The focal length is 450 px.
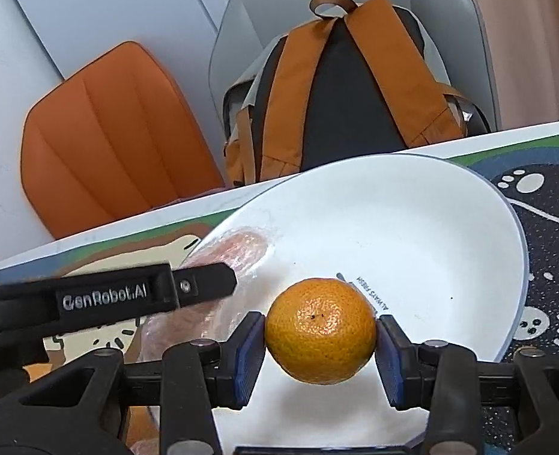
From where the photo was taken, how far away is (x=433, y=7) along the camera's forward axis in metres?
0.518

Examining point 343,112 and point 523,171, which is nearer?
point 523,171

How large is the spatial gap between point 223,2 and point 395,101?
0.553 m

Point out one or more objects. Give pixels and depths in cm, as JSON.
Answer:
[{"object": "white plate", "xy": [466, 240], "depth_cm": 20.7}, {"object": "tangerine", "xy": [320, 331], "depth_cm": 12.6}]

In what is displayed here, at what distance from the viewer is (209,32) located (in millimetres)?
920

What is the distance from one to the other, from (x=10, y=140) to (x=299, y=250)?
988mm

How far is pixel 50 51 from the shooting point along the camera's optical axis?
102.0 cm

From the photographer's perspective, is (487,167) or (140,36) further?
(140,36)

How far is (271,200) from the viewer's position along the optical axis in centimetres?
29.4

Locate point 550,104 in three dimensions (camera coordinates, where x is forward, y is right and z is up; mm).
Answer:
(1220, 871, 400)

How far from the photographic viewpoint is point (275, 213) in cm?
29.1

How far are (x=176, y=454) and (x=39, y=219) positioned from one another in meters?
1.112

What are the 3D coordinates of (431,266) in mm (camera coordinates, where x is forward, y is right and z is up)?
(224, 79, -21)

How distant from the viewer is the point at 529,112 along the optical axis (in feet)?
4.108

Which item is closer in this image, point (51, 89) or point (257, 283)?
point (257, 283)

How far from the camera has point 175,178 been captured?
3.330 feet

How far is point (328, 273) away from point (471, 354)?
6.86 inches

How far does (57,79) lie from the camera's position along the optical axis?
109.3 centimetres
